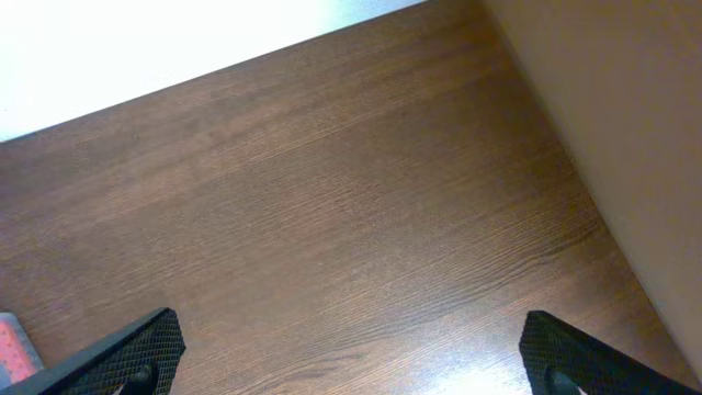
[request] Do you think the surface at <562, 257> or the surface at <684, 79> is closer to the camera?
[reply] surface at <684, 79>
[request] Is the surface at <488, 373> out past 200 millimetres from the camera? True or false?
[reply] True.
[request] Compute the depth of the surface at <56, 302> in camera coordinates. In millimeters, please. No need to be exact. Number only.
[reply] 413
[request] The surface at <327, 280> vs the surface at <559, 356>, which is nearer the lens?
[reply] surface at <559, 356>
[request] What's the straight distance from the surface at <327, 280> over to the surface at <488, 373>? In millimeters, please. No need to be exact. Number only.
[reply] 226
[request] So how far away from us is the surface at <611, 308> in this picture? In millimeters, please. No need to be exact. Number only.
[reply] 457
